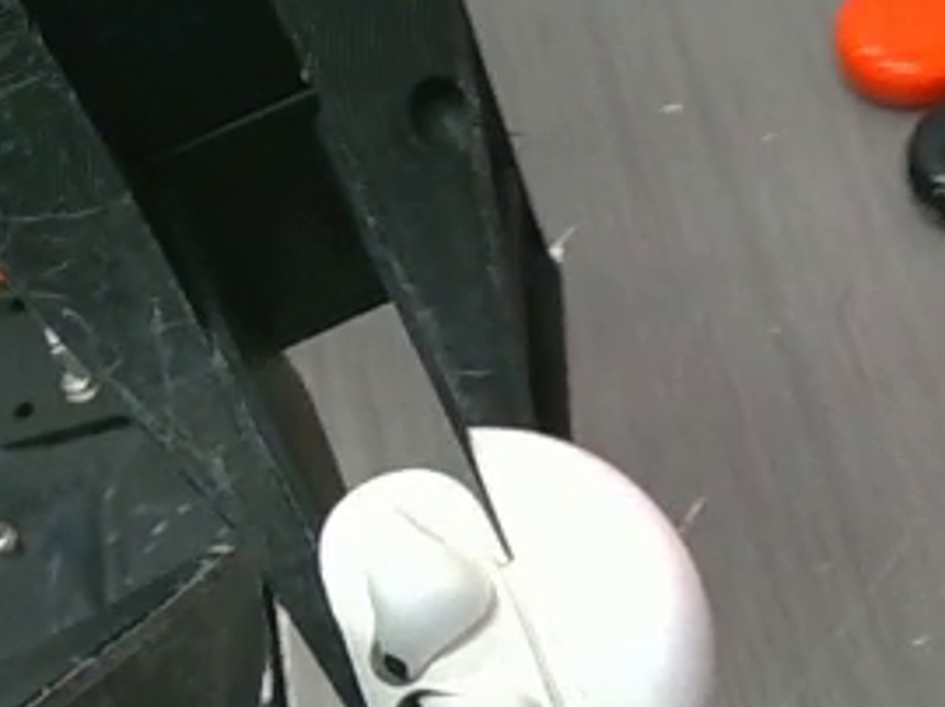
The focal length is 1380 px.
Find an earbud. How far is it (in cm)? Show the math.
Location: (432, 593)
Edge pixels: (374, 655), (450, 547)
Size in pixels = √((450 - 374)² + (655 - 547)²) = 132 px
Physical size ≈ 1.5 cm
Distance = focal length × physical size / size in pixels = 1380 × 1.5 / 132 = 15.7 cm
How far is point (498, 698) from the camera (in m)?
0.150
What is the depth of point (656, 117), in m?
0.459
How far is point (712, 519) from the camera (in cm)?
39.5
